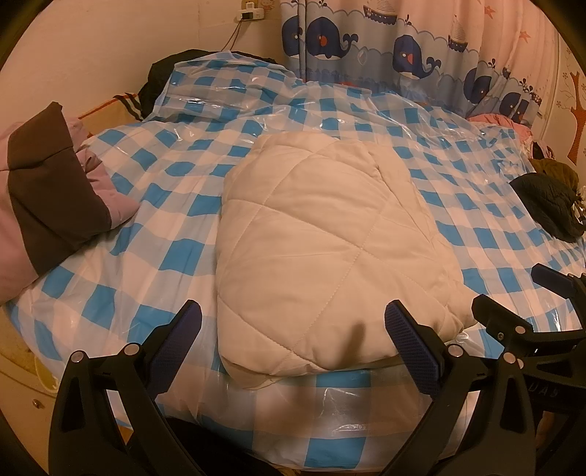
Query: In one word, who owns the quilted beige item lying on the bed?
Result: Unknown
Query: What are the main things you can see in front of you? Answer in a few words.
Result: Bed, checked cover, quilted beige item, curtain, pillow
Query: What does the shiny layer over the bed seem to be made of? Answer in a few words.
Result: Clear plastic
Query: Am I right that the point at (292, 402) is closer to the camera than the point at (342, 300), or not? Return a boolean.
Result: false
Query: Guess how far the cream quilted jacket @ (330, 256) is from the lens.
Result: approximately 16.7 centimetres
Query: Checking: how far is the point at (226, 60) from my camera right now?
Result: approximately 57.5 centimetres
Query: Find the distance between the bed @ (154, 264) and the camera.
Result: approximately 26.8 centimetres
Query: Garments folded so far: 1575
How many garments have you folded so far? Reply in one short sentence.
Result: I have folded 1575 garments so far.
